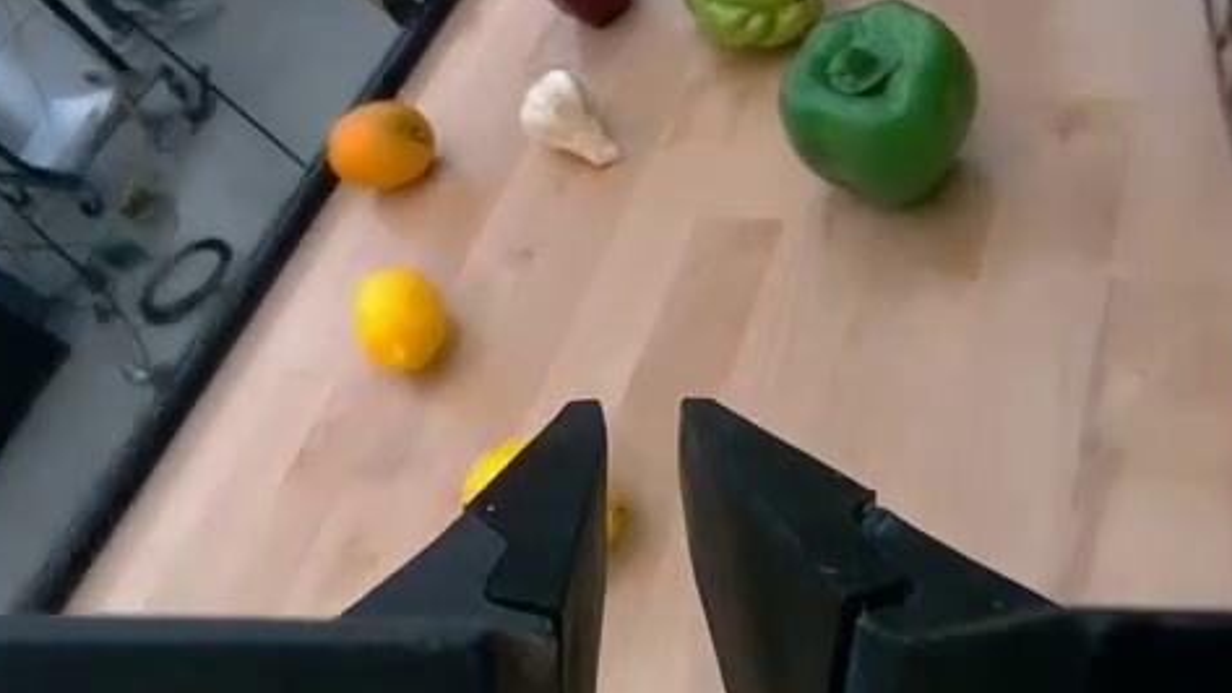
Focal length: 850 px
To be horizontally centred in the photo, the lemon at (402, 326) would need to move right.
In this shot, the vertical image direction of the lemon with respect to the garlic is down.
